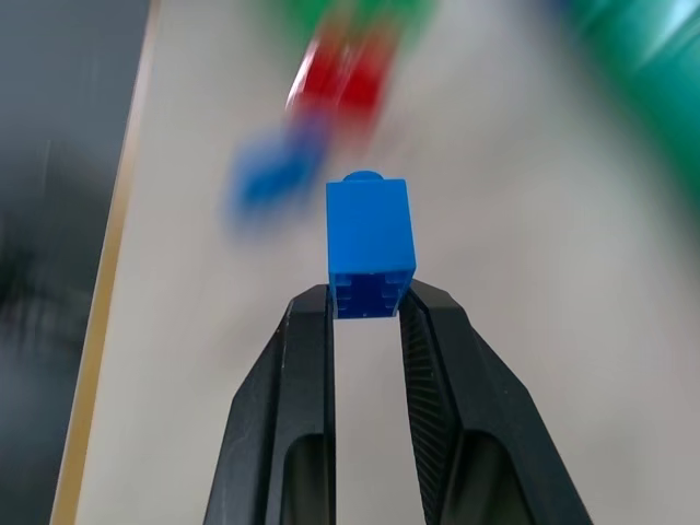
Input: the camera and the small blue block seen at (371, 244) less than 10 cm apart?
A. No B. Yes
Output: B. Yes
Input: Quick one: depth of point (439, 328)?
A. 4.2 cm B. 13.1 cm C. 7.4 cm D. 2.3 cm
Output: C. 7.4 cm
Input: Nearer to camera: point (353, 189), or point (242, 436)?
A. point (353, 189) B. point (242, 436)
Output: B. point (242, 436)
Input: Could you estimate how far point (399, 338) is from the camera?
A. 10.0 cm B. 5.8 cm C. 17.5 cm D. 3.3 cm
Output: A. 10.0 cm
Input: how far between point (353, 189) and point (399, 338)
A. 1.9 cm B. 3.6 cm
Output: B. 3.6 cm
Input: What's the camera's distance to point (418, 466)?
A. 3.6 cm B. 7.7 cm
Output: B. 7.7 cm
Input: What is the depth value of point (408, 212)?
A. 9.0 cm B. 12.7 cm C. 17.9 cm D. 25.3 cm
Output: A. 9.0 cm
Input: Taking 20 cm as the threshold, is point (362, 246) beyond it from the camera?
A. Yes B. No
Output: B. No
